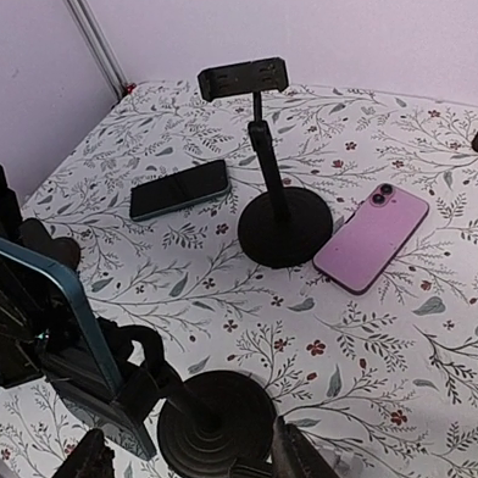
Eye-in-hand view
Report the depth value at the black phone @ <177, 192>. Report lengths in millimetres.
573 millimetres.
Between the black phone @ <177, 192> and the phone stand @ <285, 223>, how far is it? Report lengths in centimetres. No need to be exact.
17 centimetres.
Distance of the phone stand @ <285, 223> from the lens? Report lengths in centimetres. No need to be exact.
46 centimetres.
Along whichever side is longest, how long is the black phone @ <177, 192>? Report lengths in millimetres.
143 millimetres.
